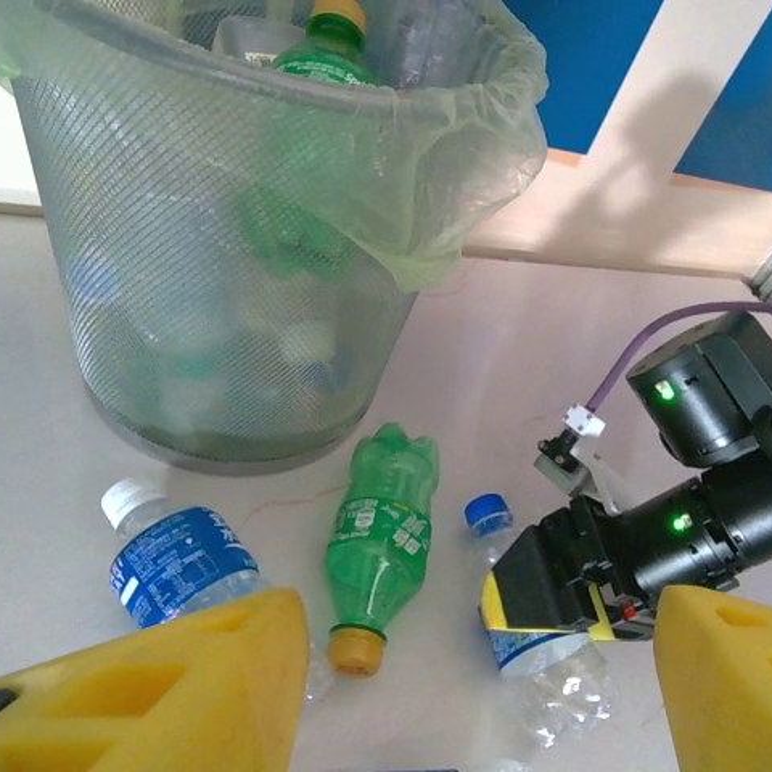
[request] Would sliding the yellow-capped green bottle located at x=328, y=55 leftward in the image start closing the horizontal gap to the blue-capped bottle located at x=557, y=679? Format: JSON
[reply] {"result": "no"}
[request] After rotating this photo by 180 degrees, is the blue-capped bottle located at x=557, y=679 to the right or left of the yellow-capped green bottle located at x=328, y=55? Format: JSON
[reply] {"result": "left"}
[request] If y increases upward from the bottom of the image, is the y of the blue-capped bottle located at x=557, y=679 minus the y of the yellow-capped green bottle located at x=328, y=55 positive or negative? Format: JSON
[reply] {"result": "negative"}
